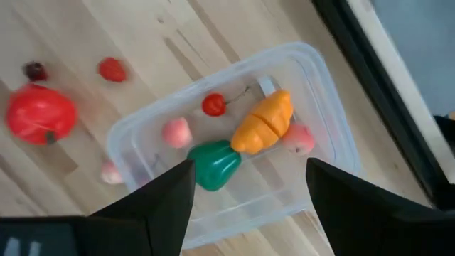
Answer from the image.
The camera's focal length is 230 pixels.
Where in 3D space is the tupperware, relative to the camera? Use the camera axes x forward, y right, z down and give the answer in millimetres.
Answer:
(272, 32, 69)
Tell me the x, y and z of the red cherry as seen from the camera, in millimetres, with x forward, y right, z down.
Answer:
(226, -19, -23)
